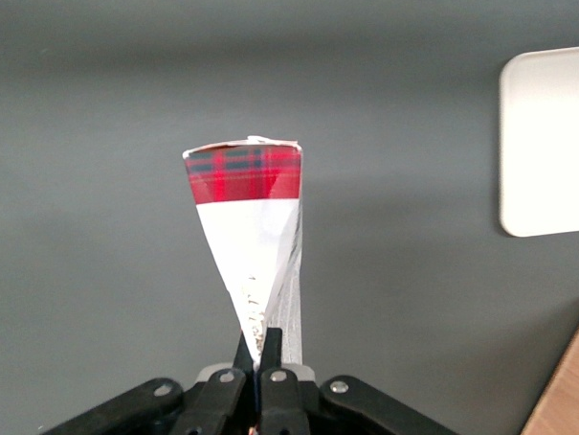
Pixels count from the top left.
What's the depth to the spot at (278, 267)?
About 13.8 cm
Of the spot at (425, 327) and the spot at (236, 425), which has the smaller depth?
The spot at (236, 425)
What distance separates the spot at (415, 63) from the spot at (358, 153)?
About 14.6 cm
I need the actual distance from the spot at (23, 351) to the spot at (425, 327), not the on-screen one.
About 65.5 cm
